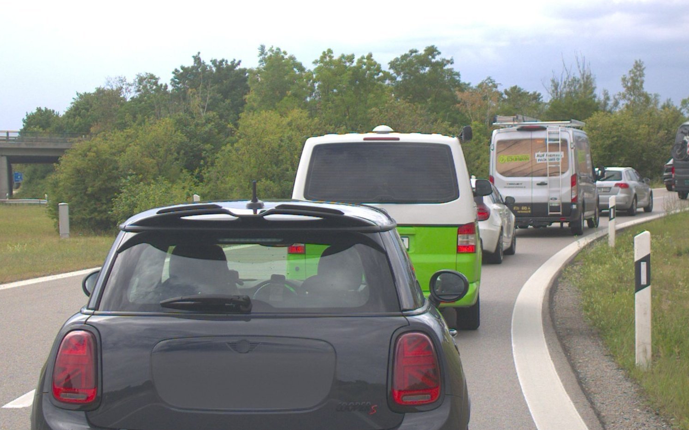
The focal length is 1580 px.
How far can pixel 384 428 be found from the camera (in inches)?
222

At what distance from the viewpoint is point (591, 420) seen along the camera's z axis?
9999 millimetres

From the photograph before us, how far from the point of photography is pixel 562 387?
11.4 meters

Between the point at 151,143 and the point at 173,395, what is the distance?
62608 millimetres

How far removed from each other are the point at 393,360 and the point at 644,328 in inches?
326

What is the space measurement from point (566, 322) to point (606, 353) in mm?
2525

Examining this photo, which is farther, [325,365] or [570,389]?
[570,389]

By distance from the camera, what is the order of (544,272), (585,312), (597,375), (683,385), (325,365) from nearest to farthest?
(325,365)
(683,385)
(597,375)
(585,312)
(544,272)

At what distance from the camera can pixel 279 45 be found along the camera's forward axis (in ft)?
242

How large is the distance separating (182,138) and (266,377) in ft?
207

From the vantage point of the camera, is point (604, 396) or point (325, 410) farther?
point (604, 396)

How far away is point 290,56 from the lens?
7514 cm

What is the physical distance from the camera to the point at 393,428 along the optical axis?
5.77 meters

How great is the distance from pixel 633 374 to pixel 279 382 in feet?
24.1

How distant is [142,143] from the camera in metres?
61.3

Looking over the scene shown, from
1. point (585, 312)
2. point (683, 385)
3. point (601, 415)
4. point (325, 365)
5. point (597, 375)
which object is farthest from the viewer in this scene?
point (585, 312)

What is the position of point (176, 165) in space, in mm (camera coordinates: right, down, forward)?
(-7343, -2134, 68699)

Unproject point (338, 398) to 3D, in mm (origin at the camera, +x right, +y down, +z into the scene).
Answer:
(-24, 665, 5746)

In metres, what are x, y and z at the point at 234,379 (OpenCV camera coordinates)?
(-0.41, 0.61, 5.87)

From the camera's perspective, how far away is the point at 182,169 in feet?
227

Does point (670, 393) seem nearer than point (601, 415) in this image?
No

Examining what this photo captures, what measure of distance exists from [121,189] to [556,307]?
44240 millimetres

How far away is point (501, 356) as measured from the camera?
13449mm
